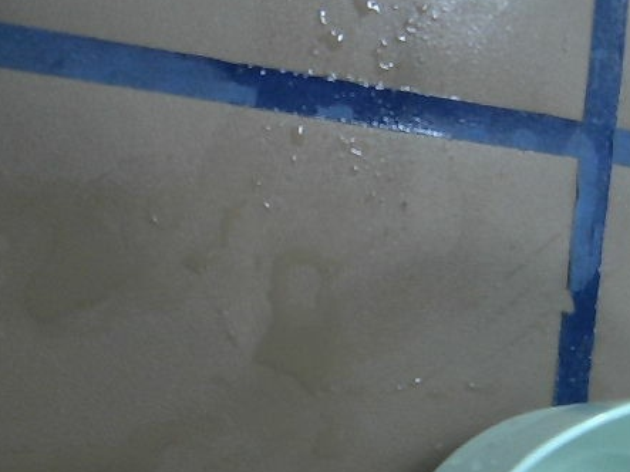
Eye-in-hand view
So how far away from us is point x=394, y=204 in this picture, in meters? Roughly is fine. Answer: Roughly 0.16 meters.
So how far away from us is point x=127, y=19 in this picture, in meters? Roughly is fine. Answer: Roughly 0.16 meters.
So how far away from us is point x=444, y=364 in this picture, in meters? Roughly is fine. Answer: Roughly 0.17 meters.
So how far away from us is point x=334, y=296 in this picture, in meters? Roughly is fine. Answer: Roughly 0.16 meters.
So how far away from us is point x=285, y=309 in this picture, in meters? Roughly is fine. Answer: Roughly 0.16 meters.
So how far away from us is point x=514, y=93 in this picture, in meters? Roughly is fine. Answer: Roughly 0.17 meters.
